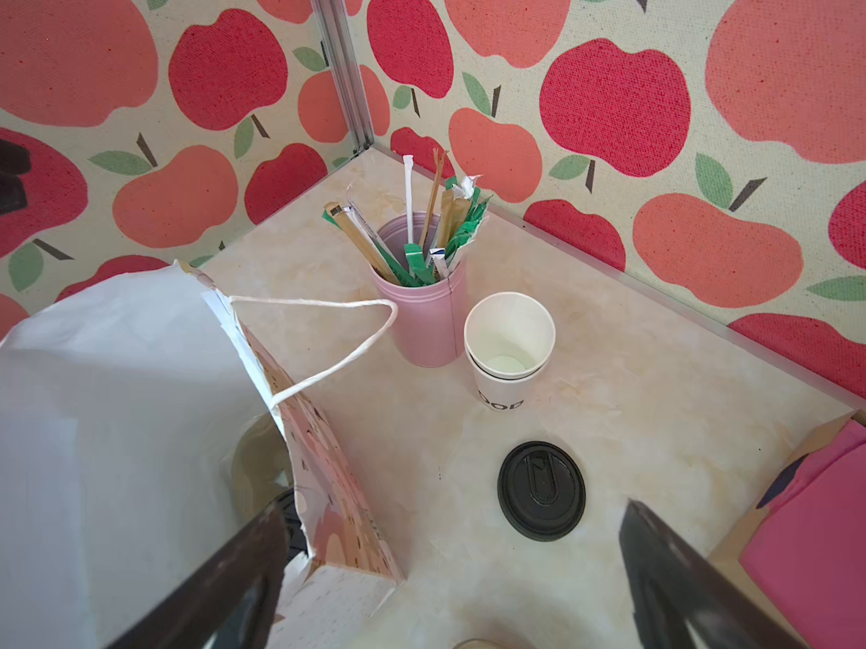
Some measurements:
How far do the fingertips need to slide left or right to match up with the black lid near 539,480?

Measured left/right from the fingertips, the black lid near 539,480 sits 3.7 inches to the right.

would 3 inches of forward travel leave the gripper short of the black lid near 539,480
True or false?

True.

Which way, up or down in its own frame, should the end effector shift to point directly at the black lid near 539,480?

In the gripper's own frame, the vertical direction toward the black lid near 539,480 is down.

